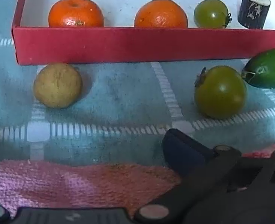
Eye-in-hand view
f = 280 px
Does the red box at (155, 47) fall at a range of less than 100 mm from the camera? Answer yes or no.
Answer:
No.
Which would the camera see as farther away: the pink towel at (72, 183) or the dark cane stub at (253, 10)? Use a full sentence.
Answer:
As for the pink towel at (72, 183) and the dark cane stub at (253, 10), the farther away is the dark cane stub.
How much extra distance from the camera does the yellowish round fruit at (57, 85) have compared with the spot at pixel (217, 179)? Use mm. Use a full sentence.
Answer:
The yellowish round fruit at (57, 85) sits deeper in the scene than the spot at pixel (217, 179), by 74 mm.
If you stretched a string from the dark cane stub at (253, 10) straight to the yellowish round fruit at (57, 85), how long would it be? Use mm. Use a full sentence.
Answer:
A straight line from the dark cane stub at (253, 10) to the yellowish round fruit at (57, 85) would be 231 mm long.
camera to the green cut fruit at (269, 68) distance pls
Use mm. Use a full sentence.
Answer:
The camera sees the green cut fruit at (269, 68) at a depth of 204 mm.
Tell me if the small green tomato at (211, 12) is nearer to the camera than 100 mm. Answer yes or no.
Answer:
No.
